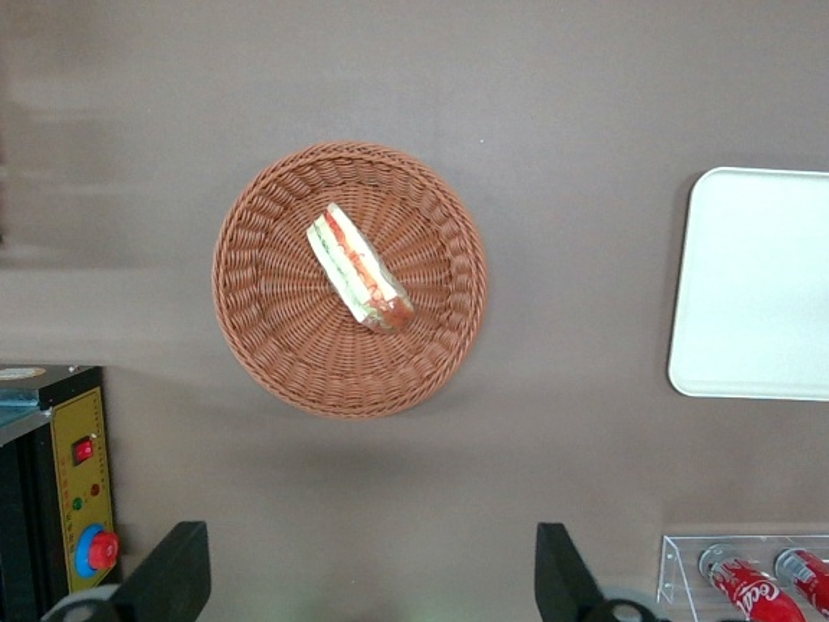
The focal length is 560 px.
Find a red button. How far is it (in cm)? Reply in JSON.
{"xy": [82, 449], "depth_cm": 61.2}
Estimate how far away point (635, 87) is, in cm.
61.1
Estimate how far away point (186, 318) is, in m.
0.65
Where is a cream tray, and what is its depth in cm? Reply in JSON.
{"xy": [789, 288], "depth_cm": 65.5}
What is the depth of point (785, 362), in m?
0.67
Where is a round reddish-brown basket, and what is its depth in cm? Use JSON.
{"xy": [272, 346], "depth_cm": 63.6}
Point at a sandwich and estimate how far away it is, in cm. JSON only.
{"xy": [360, 271], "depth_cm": 53.9}
